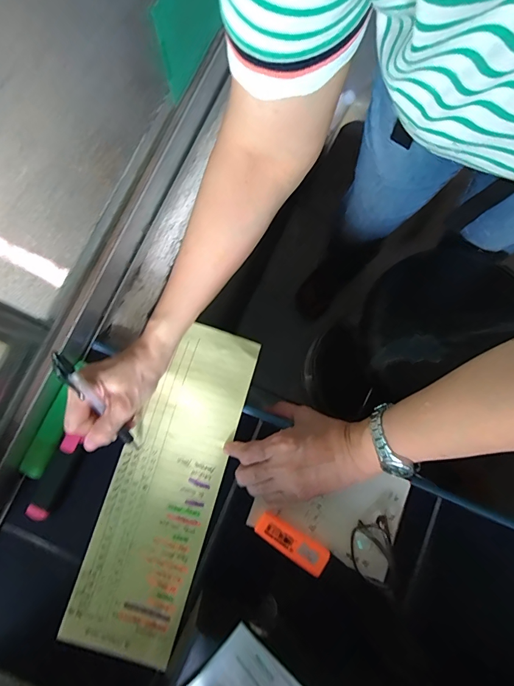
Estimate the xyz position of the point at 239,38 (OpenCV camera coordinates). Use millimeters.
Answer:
(-12, -197, 248)

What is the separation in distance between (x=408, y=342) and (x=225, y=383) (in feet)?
1.196

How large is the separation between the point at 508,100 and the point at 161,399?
366 millimetres

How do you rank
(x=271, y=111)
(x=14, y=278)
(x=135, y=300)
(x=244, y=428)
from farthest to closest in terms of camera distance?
(x=14, y=278) → (x=135, y=300) → (x=244, y=428) → (x=271, y=111)

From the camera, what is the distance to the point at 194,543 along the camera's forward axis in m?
0.383

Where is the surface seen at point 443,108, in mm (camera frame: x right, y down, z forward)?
(115, -145, 236)

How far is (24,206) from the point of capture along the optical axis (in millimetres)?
1602

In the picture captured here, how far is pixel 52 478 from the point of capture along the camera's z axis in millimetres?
382

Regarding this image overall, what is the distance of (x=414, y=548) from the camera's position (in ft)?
1.278

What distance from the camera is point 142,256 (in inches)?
18.14

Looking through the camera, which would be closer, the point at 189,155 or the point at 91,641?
the point at 91,641

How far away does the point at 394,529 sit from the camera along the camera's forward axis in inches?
15.39

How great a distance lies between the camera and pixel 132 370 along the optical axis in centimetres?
35.3

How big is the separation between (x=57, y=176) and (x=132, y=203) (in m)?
1.527

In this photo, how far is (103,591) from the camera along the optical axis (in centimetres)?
37.2

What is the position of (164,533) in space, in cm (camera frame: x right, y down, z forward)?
(-9.3, 19.2, 38.5)

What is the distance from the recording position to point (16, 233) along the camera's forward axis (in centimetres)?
156.0

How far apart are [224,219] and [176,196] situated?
0.158 meters

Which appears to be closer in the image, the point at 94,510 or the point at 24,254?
the point at 94,510

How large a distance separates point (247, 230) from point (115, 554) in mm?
343

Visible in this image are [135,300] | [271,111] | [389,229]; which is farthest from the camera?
[389,229]

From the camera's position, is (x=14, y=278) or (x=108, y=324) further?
(x=14, y=278)

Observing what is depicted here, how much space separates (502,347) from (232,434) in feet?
0.848
